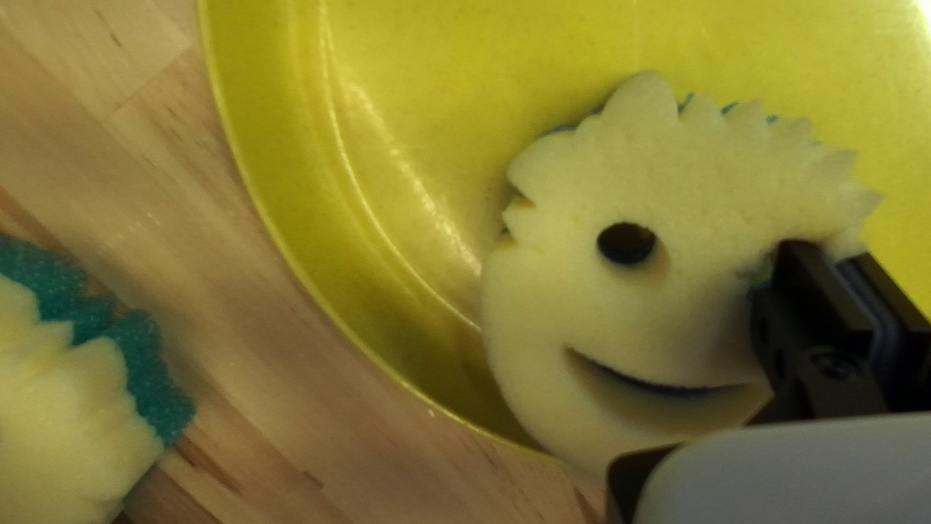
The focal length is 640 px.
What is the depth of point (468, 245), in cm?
18.9
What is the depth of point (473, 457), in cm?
21.8
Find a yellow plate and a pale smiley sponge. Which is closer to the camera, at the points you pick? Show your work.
Yellow plate: at (403, 60), depth ≈ 17.2 cm
Pale smiley sponge: at (668, 188), depth ≈ 14.5 cm
Depths: 14.5 < 17.2
Answer: pale smiley sponge
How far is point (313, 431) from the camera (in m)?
0.21
